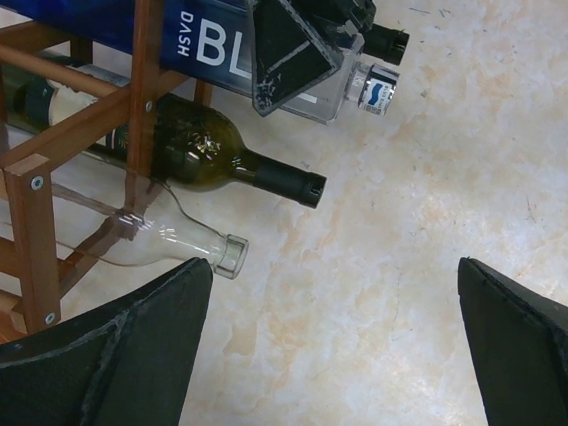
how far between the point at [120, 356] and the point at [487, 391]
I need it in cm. approximately 9.7 centimeters
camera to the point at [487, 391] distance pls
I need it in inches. approximately 4.6 inches
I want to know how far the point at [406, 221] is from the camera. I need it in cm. approximately 44.4 centimeters
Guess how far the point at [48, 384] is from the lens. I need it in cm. approximately 6.8 centimeters
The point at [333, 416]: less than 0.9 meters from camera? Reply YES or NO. YES
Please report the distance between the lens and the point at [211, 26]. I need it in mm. approximately 301 millimeters
